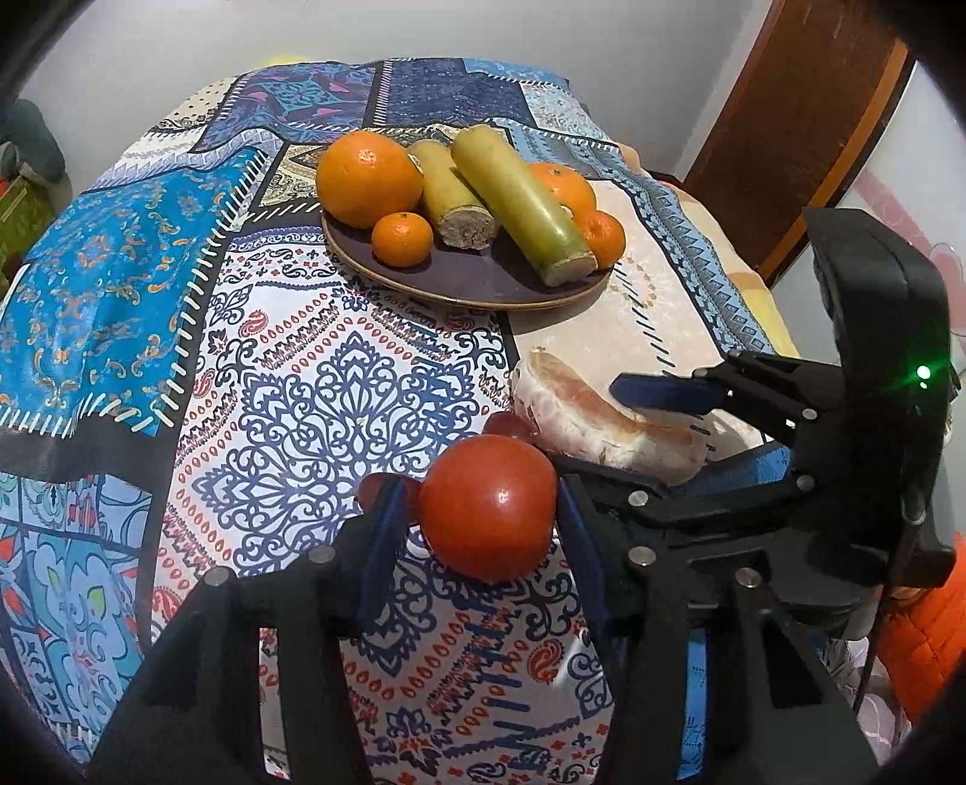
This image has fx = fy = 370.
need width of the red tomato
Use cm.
around 5 centimetres
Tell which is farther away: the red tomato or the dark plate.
the dark plate
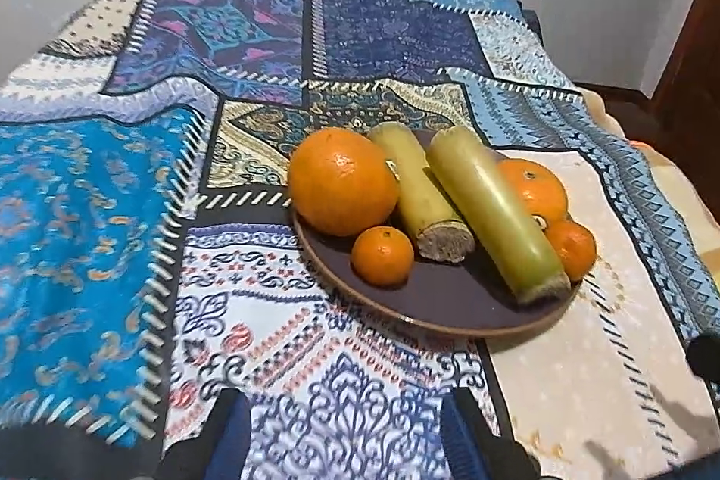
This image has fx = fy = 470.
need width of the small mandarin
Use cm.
around 3 centimetres
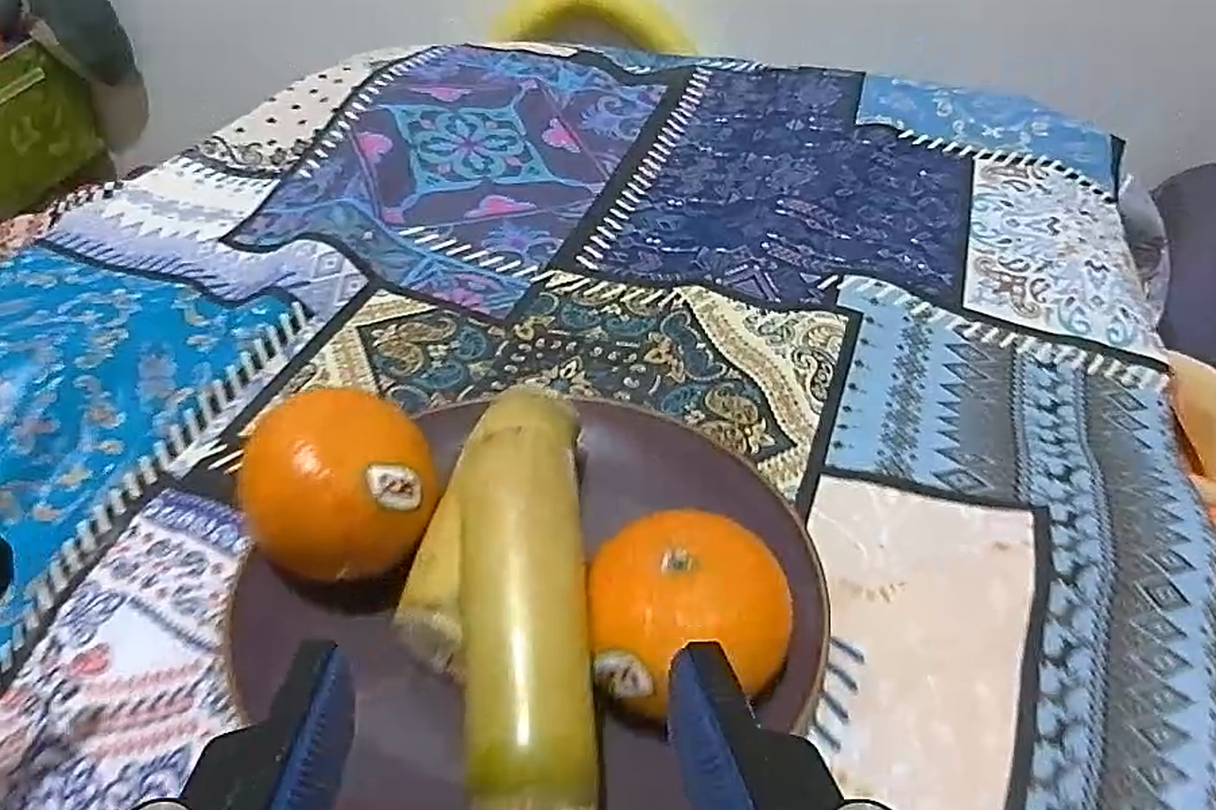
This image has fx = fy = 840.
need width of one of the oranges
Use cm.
around 7 centimetres
